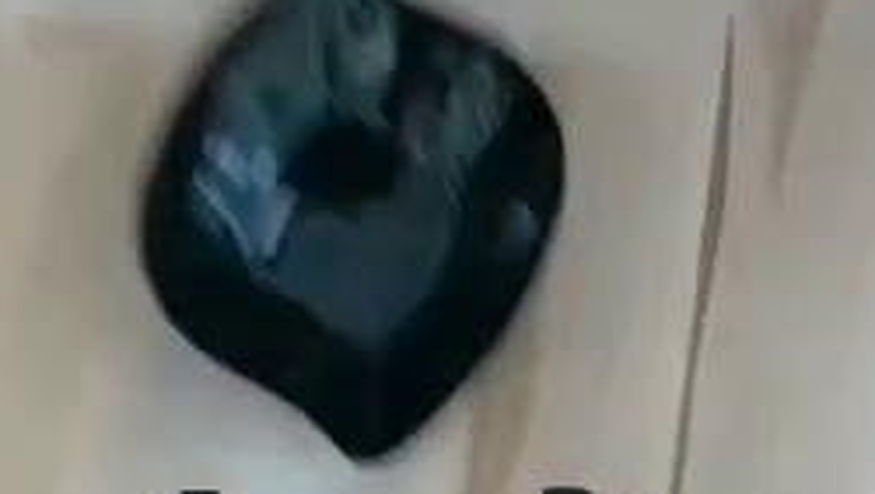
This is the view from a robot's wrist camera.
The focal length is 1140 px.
1. Before the grasp: does the oval black mini plate fit within a 0.12 m grip aperture? Answer yes or no.
Yes
